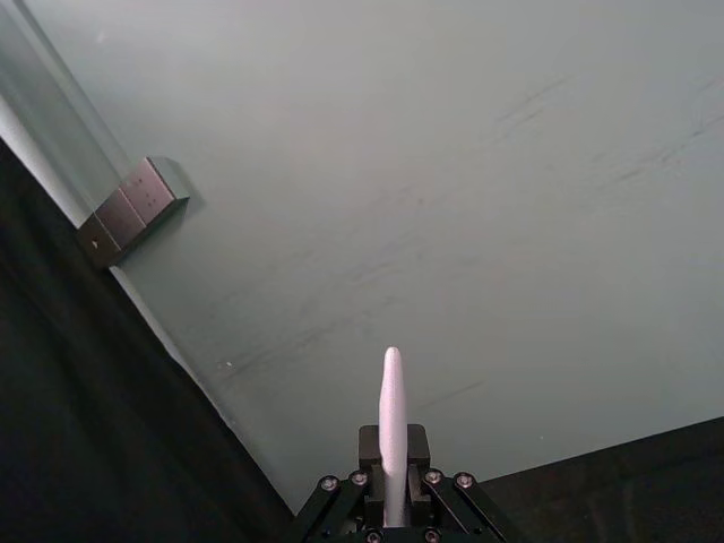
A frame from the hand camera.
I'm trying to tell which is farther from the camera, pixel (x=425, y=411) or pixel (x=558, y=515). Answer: pixel (x=425, y=411)
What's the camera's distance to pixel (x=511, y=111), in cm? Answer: 58.5 cm
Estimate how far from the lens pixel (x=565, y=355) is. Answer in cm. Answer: 65.8 cm
